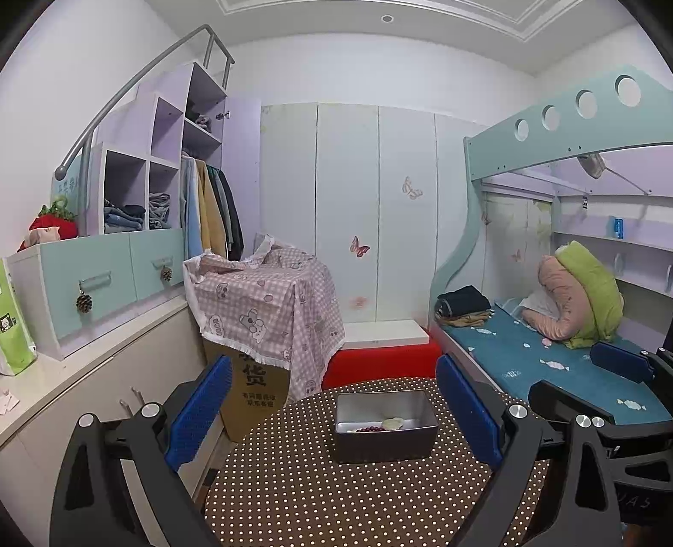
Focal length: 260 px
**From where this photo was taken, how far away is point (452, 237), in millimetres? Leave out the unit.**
1686

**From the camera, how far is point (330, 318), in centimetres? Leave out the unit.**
144.6

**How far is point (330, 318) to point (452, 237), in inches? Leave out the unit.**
39.1

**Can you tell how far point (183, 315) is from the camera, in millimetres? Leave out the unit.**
890

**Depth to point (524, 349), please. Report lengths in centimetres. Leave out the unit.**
110.6

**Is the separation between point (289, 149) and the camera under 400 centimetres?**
yep

